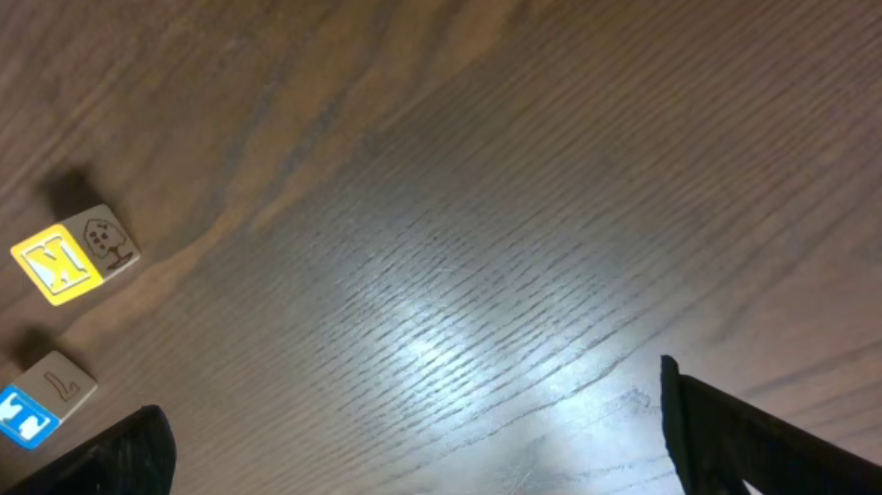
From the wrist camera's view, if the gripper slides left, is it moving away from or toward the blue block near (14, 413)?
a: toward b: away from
a

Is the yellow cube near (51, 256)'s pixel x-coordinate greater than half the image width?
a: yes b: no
b

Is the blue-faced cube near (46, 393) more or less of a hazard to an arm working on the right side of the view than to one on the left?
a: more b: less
b

